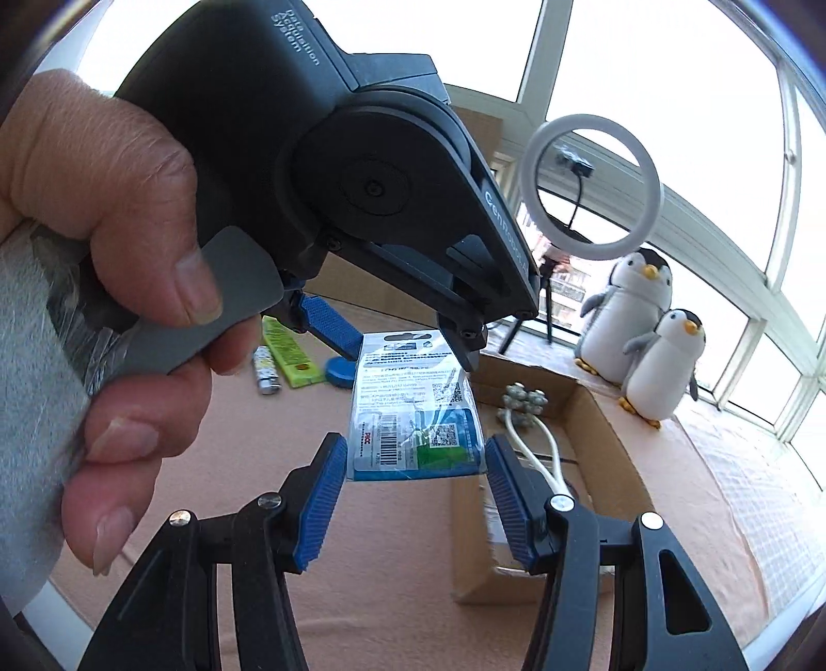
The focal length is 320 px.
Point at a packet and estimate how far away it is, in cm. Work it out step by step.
Location: (414, 418)
Opposite edges: (352, 408), (474, 401)
Size in pixels = sqrt((474 - 352)^2 + (408 - 401)^2) = 122 px
Physical size: about 5.5 cm
Depth = focal length * physical size / size in pixels = 320 * 5.5 / 122 = 14.4 cm
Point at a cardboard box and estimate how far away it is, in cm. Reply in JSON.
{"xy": [600, 472], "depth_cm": 28.0}
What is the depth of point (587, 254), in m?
0.454
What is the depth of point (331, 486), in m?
0.097
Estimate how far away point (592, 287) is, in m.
0.643
